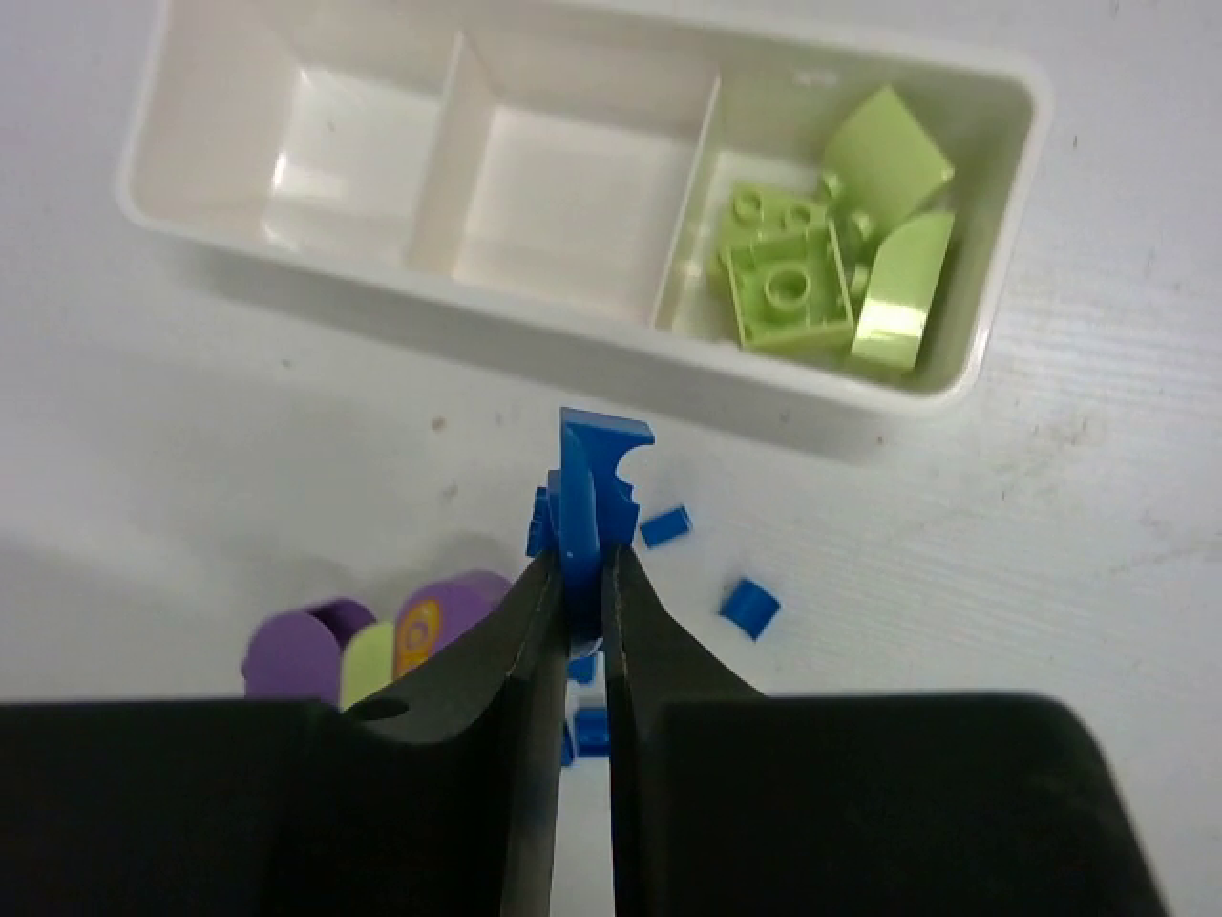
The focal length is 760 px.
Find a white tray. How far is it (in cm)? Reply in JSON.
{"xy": [527, 163], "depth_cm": 27.7}
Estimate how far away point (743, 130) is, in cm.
25.2
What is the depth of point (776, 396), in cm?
26.4
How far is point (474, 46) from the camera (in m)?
0.251
